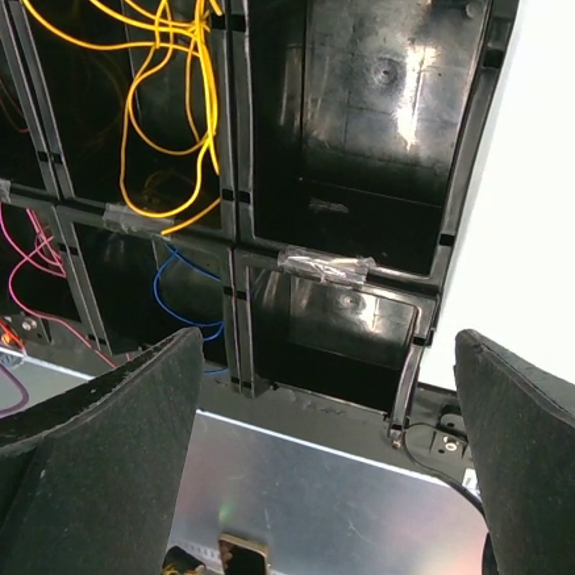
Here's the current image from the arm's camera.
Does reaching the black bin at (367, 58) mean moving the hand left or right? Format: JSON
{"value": "right"}

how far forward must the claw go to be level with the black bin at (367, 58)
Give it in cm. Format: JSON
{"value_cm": 20.3}

